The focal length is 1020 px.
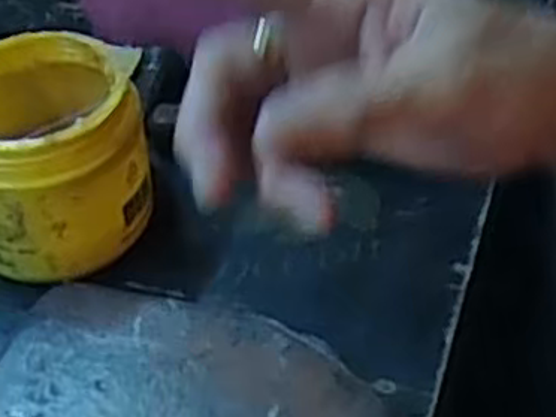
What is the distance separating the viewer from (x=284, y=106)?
292 mm

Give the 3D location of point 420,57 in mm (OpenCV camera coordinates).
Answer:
(42, -45, 305)

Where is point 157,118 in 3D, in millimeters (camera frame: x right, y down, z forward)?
(-62, -47, 525)

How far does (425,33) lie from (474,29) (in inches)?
0.60

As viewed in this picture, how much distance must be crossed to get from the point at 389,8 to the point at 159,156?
232 mm

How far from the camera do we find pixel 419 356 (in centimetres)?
44.4

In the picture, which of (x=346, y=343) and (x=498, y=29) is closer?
(x=498, y=29)

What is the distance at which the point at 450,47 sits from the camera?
0.305 meters

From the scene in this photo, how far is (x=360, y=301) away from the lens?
0.468 m

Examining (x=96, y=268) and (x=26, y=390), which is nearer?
(x=26, y=390)

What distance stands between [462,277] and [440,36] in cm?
18.9

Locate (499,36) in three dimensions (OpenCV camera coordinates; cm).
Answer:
(6.6, -5.2, 31.2)

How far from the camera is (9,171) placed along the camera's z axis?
1.384ft

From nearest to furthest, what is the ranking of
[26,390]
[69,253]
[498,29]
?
1. [498,29]
2. [26,390]
3. [69,253]

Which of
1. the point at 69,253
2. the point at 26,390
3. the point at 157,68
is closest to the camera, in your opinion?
the point at 26,390

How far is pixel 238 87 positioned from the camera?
0.320 metres

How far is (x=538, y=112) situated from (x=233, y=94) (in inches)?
3.66

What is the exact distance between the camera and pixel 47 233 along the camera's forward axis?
0.444 metres

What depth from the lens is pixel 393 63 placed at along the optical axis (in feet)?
0.994

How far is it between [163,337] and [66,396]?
0.154 ft

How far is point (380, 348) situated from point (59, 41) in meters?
0.204

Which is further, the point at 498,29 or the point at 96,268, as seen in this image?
the point at 96,268

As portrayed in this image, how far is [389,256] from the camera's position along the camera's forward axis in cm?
48.4
